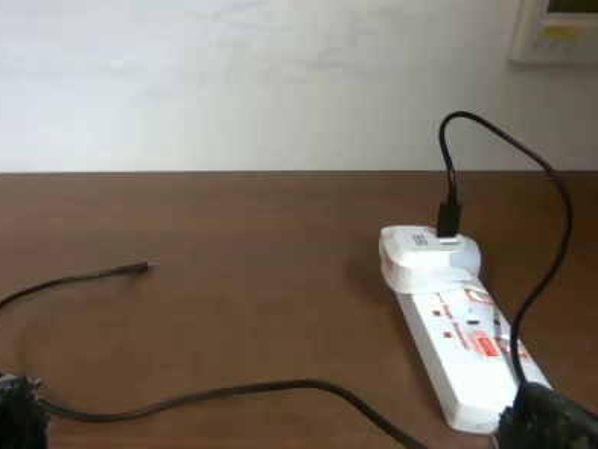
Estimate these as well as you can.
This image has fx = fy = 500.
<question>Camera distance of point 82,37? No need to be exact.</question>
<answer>53 cm</answer>
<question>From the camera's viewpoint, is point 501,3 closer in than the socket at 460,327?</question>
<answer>no</answer>
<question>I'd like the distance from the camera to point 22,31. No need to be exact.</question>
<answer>52 cm</answer>
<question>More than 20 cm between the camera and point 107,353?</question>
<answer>yes</answer>
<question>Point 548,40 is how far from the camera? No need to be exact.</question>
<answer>57 cm</answer>
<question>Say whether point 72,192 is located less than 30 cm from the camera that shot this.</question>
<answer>no</answer>
